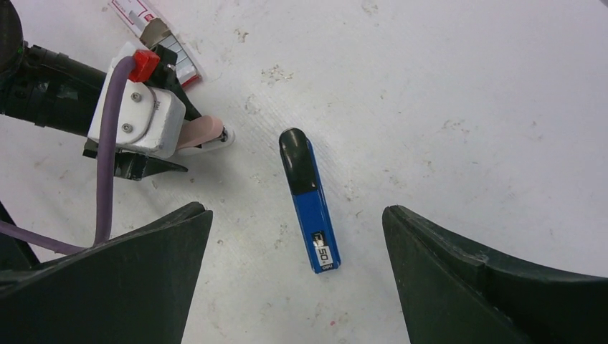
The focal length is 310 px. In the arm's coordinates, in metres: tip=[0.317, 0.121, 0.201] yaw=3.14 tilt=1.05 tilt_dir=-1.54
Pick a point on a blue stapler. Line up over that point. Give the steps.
Blue stapler: pixel (310, 203)
Going straight down, the gripper lands at: (308, 217)
Gap right in the image ≈ 0.002 m
Gap up in the image ≈ 0.013 m
Image right, in the arm's axes = (cos(yaw), sin(yaw)) = (cos(3.14), sin(3.14)) = (-1.000, 0.002)
Image up, in the arm's axes = (-sin(yaw), cos(yaw)) = (-0.002, -1.000)
Move = gap right × image right + gap up × image up = 0.002 × (-1.000, 0.002) + 0.013 × (-0.002, -1.000) = (-0.002, -0.013) m
Target = tip + move = (0.317, 0.121) + (-0.002, -0.013) = (0.315, 0.108) m
Length of the move = √((-0.002)² + (-0.013)²) = 0.013 m
Lined up to begin with (within 0.02 m)? 0.013 < 0.02, so yes
